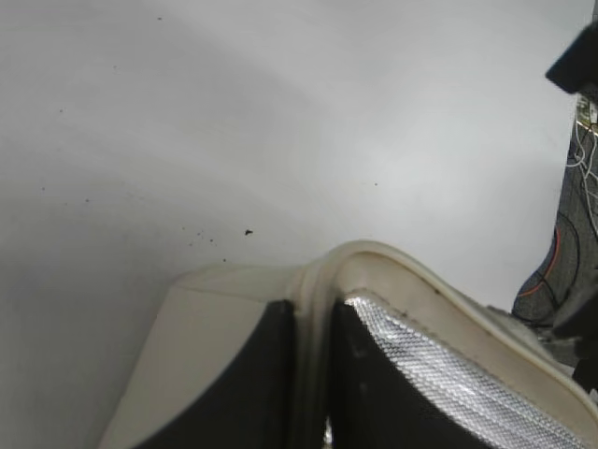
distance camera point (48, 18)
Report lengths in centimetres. Around 23.4 centimetres.
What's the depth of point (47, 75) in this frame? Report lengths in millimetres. It's roughly 231 millimetres from the lens.
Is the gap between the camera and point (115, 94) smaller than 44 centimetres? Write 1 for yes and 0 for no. 1
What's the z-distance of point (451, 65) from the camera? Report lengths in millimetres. Looks like 341 millimetres.
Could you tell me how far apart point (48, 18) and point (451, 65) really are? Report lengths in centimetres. They're about 26.2 centimetres apart.
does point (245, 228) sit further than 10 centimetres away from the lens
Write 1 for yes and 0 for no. 1
